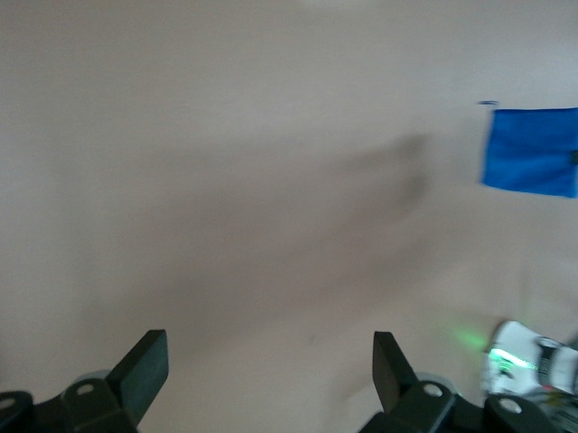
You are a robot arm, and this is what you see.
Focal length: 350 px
Depth of the surface at column 28, row 86 from the viewer?
=> 395 mm
Depth of the surface at column 280, row 179 from the viewer?
=> 579 mm
Depth of the surface at column 556, row 369 from the viewer?
=> 876 mm
Depth of the surface at column 99, row 23 from the viewer?
=> 421 mm
Depth of the surface at column 71, row 348 from the viewer?
=> 455 mm
Depth of the surface at column 548, row 303 from the viewer?
=> 1166 mm
Tell me how far into the scene the surface at column 313, row 352 sits, measured from the camera.
=> 669 mm
